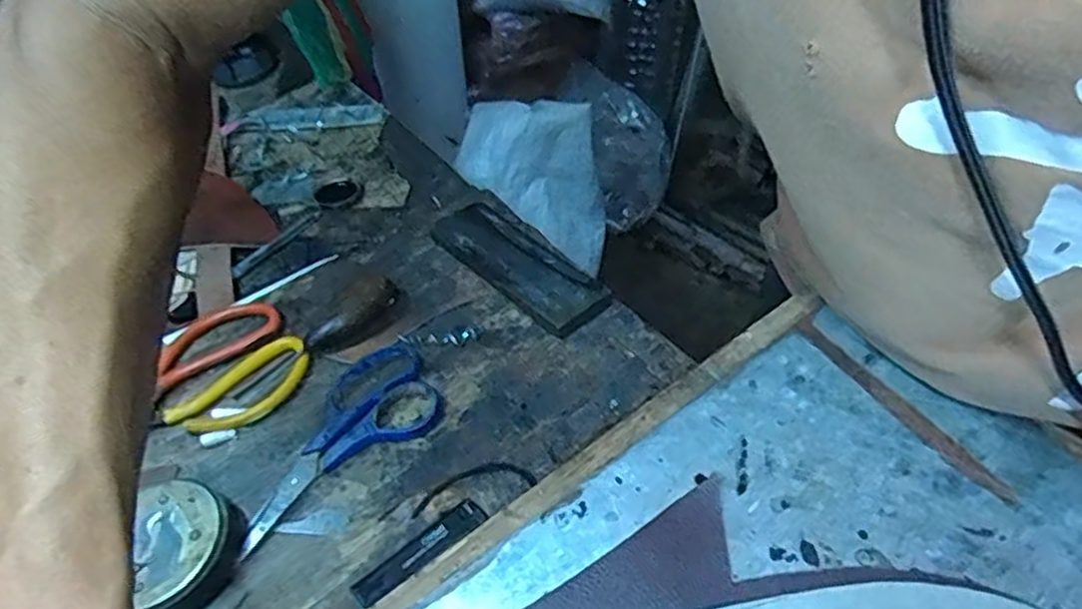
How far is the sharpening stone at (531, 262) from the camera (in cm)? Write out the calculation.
Opposite edges: (452, 210), (590, 320)
Real size ≈ 13.3 cm
Apparent size = sqrt((590 - 452)^2 + (320 - 210)^2) = 176 px
Focal length ≈ 710 px
Depth = focal length * real size / apparent size = 710 * 13.3 / 176 = 53.7 cm
